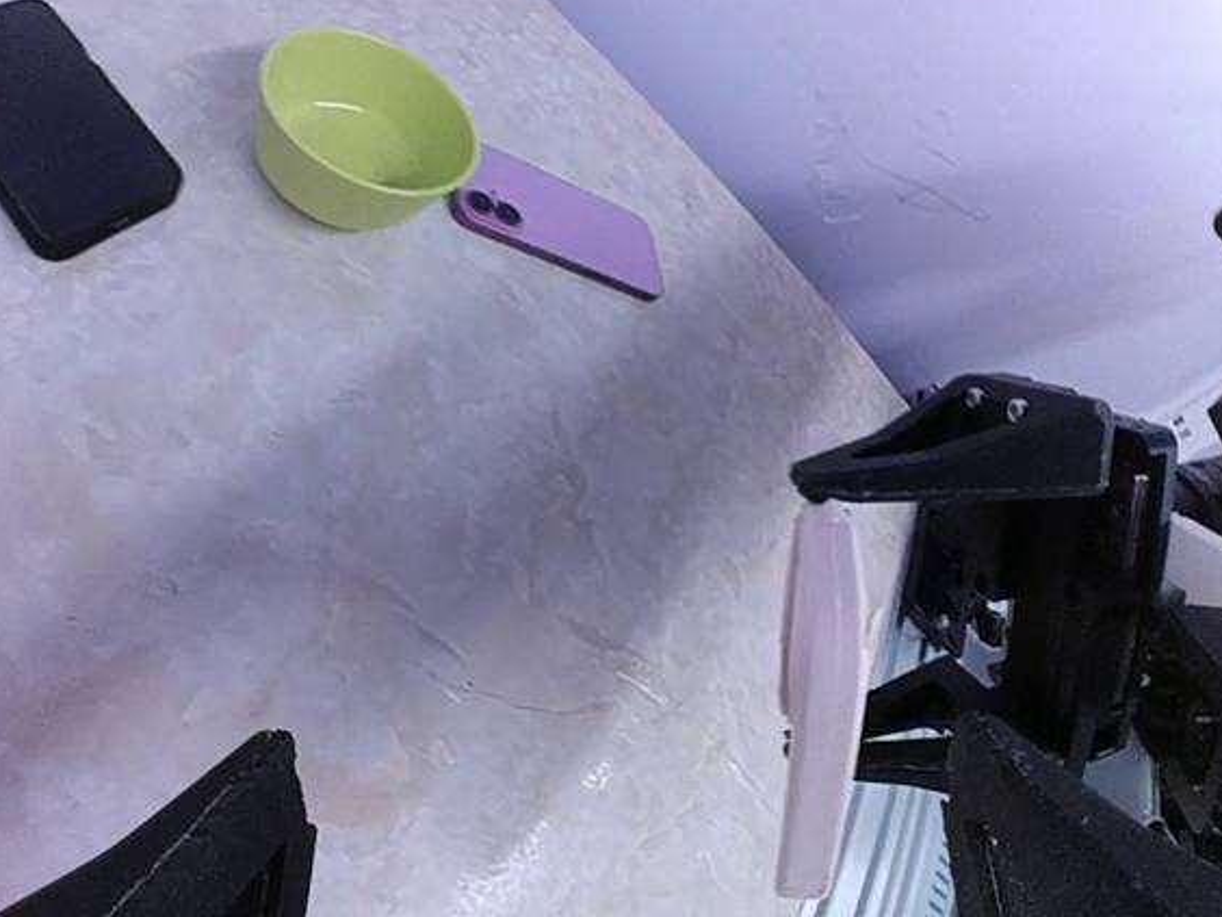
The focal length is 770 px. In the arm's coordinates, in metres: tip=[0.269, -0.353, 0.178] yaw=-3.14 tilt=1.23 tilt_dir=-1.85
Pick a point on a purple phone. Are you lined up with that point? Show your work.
Purple phone: pixel (514, 202)
Where the gripper would land if lowered straight down: (295, 835)
Gap right in the picture ≈ 0.050 m
Gap up in the picture ≈ 0.334 m
Picture right, in the arm's axes = (cos(yaw), sin(yaw)) = (cos(-3.14), sin(-3.14)) = (-1.000, -0.002)
Picture up, in the arm's axes = (-sin(yaw), cos(yaw)) = (0.002, -1.000)
Move = gap right × picture right + gap up × picture up = 0.050 × (-1.000, -0.002) + 0.334 × (0.002, -1.000) = (-0.049, -0.334) m
Goal = tip + move = (0.269, -0.353) + (-0.049, -0.334) = (0.220, -0.687) m
Length of the move = √((-0.049)² + (-0.334)²) = 0.338 m
Lined up (within 0.02 m)? 0.338 ≥ 0.02, so no
